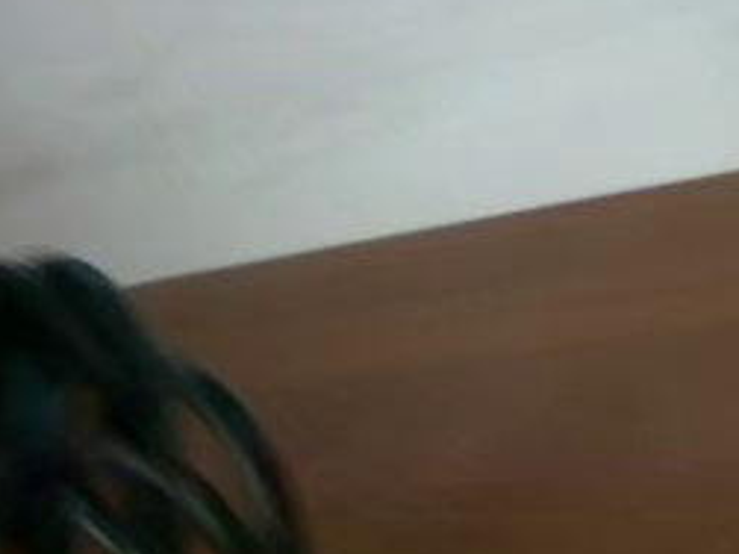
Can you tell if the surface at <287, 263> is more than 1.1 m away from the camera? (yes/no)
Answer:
No
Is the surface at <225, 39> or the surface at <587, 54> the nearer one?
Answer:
It's the surface at <587, 54>.
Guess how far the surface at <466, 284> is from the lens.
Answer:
I'd estimate 0.661 m.
